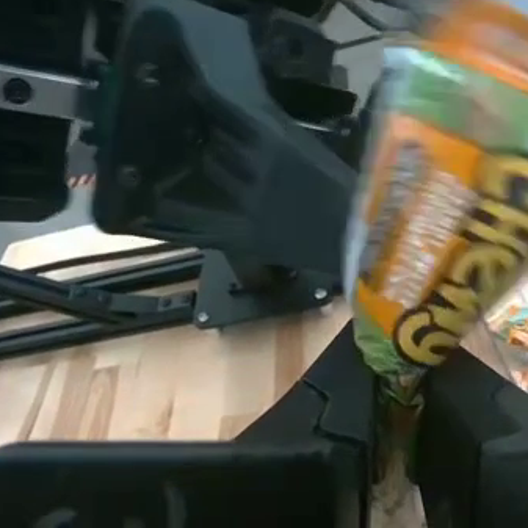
lateral correction for the green-orange bar at (491,238)	right
the green-orange bar at (491,238) depth value	0.073 m
